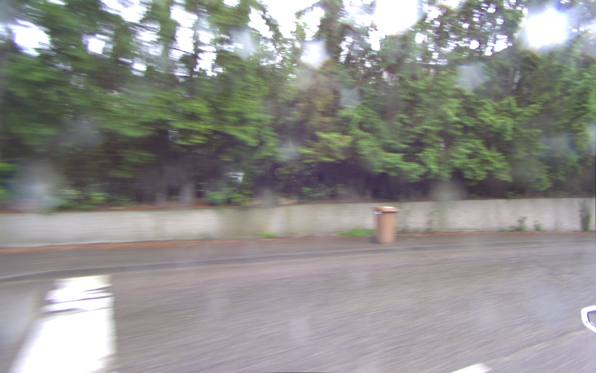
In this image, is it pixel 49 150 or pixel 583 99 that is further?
pixel 583 99

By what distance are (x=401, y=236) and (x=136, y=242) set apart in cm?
715

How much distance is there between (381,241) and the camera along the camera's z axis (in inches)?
308

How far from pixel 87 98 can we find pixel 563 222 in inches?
669

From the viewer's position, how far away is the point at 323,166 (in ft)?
31.5

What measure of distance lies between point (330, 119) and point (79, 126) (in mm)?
6641

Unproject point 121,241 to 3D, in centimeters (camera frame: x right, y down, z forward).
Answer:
(-391, 111, 669)

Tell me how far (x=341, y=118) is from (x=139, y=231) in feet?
18.4

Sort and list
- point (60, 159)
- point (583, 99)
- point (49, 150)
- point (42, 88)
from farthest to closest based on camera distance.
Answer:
1. point (583, 99)
2. point (60, 159)
3. point (49, 150)
4. point (42, 88)

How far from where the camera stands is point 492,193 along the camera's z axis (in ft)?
40.3

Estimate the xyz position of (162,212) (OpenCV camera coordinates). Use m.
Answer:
(-3.23, 0.54, 7.17)

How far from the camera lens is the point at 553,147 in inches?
412

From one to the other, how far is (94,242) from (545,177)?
15380mm

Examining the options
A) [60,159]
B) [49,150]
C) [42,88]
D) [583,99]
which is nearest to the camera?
[42,88]

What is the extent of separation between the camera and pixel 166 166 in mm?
7485

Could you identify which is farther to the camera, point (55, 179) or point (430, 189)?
point (430, 189)

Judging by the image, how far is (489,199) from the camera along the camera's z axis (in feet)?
38.4

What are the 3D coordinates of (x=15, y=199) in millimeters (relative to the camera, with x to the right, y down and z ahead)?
(-6044, 223, 6493)

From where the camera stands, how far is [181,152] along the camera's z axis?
303 inches

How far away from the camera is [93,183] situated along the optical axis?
6726mm

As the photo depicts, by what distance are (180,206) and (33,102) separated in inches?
136

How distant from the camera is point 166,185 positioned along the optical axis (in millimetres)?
7499

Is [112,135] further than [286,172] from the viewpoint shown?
No
